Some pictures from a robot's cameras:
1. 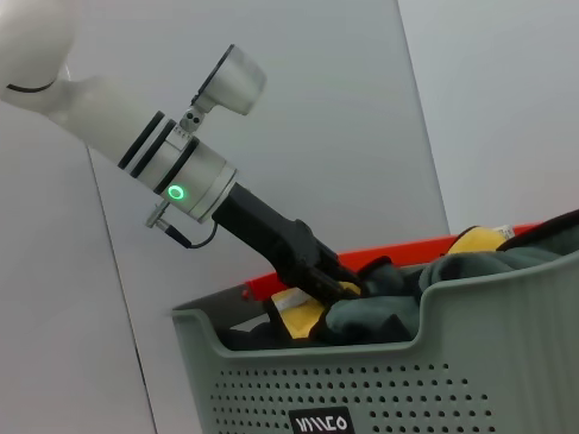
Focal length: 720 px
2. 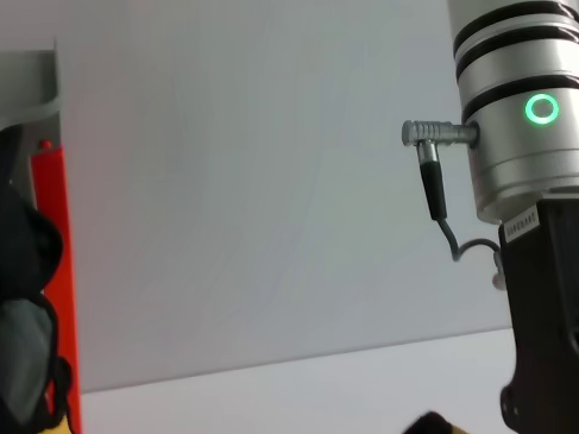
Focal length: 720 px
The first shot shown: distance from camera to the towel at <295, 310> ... 0.62m
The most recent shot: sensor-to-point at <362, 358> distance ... 0.74m
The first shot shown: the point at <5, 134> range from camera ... 0.71m
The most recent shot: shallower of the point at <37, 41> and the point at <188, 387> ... the point at <37, 41>
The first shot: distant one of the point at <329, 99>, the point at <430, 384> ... the point at <329, 99>
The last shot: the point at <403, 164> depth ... 0.66m
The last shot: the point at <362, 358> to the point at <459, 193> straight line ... 0.20m
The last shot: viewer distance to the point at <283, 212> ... 0.66m
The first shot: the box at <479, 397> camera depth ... 0.43m
